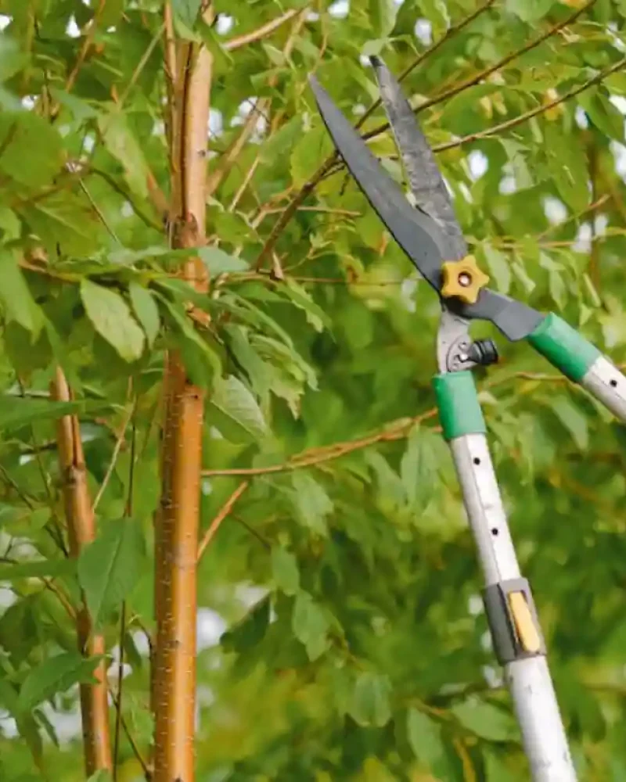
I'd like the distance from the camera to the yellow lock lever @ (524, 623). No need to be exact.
Close to 1.4 m.
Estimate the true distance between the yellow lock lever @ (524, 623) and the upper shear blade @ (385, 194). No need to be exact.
Roughly 0.4 m.
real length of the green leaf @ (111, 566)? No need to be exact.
Roughly 0.1 m.
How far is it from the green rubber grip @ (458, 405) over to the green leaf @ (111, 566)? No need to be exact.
My estimate is 0.4 m.
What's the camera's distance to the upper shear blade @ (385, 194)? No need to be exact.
Close to 1.5 m.
